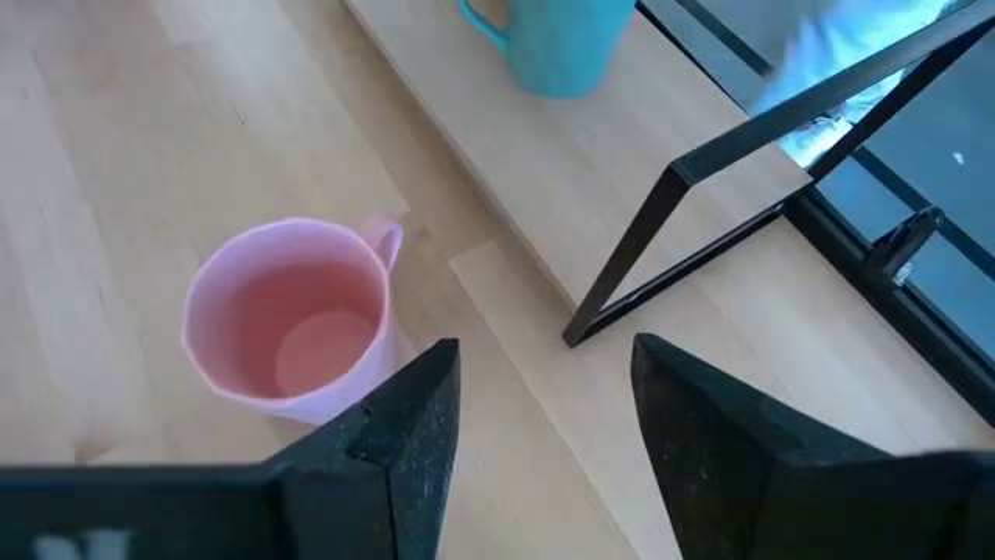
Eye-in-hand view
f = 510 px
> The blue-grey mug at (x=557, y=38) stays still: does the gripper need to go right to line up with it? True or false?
True.
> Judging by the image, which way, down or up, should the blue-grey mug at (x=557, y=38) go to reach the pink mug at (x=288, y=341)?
Down.
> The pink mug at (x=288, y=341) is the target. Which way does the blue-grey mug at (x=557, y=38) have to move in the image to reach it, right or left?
Left.
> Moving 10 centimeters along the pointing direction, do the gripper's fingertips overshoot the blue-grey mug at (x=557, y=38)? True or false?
False.
